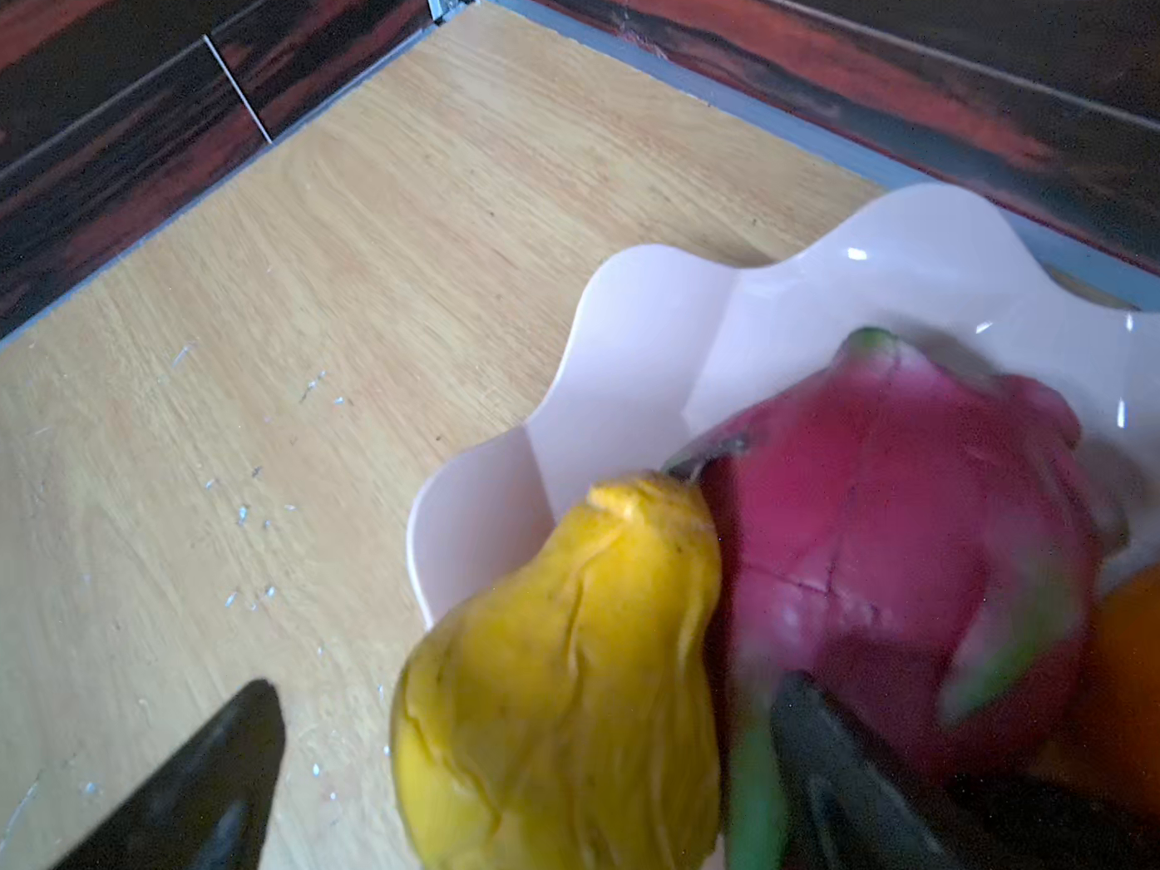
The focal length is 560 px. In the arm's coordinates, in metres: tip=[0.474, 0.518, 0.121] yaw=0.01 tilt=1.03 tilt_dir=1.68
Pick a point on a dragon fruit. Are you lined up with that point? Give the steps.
Dragon fruit: at (917, 526)
Where the gripper would land if lowered vertically: (565, 737)
Error right in the picture ≈ 0.076 m
Error up in the picture ≈ 0.028 m
Picture right, in the arm's axes = (cos(yaw), sin(yaw)) = (cos(0.01), sin(0.01)) = (1.000, 0.010)
Picture up, in the arm's axes = (-sin(yaw), cos(yaw)) = (-0.010, 1.000)
Move = error right * picture right + error up * picture up = 0.076 * (1.000, 0.010) + 0.028 * (-0.010, 1.000) = (0.076, 0.029) m
Goal = tip + move = (0.474, 0.518) + (0.076, 0.029) = (0.550, 0.547) m
Length of the move = sqrt(0.076^2 + 0.029^2) = 0.081 m
Lined up (within 0.02 m)? 0.081 >= 0.02, so no
